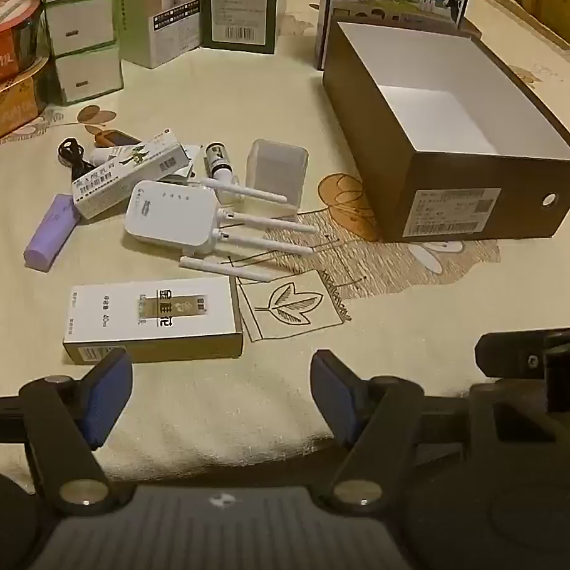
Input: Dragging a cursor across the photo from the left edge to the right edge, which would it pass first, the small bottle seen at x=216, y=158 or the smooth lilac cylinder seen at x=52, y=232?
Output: the smooth lilac cylinder
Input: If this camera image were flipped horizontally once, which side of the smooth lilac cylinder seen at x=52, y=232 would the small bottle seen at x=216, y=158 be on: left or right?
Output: left
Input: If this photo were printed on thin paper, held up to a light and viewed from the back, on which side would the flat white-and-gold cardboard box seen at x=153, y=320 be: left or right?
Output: right
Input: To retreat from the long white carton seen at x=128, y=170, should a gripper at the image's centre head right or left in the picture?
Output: right
